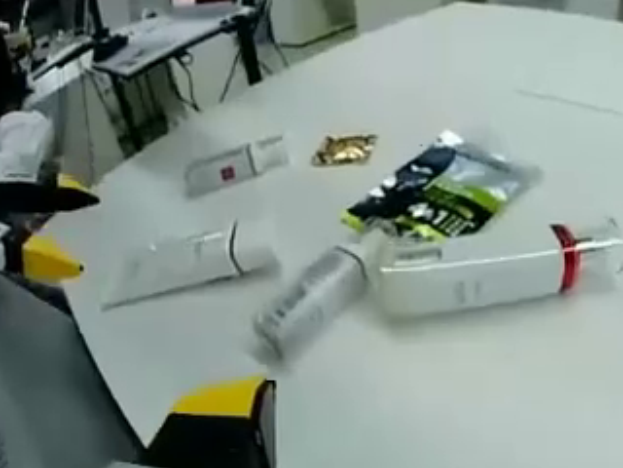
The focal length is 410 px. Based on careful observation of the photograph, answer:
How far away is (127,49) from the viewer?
723 millimetres

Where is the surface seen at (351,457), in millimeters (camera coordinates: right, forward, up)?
(13, 207, -124)

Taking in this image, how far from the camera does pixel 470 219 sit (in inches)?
12.46

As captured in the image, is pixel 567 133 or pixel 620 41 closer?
pixel 567 133

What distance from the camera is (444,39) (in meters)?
0.727

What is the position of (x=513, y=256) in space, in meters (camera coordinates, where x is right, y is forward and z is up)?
(0.121, 0.229, -0.015)

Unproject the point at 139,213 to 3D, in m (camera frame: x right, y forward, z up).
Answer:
(-0.213, 0.471, 0.019)

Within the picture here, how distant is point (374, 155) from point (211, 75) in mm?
1825

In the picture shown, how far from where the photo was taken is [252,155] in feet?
1.474

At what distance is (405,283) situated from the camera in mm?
247

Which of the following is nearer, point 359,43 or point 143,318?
point 143,318

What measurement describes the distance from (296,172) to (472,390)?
0.299 m

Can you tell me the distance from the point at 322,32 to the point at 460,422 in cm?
401.6

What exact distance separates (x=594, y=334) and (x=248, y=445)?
228 mm

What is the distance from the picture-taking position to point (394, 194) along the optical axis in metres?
0.365

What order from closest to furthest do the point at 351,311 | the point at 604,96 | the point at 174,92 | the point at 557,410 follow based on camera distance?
the point at 557,410, the point at 351,311, the point at 604,96, the point at 174,92

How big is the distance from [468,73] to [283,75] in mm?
345

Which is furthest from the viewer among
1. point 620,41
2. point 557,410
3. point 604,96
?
point 620,41

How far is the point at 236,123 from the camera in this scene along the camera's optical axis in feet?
1.969

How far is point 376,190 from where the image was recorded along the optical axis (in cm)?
37.7

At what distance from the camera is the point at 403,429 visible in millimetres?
210

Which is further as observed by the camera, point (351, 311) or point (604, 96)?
point (604, 96)

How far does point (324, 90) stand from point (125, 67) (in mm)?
354
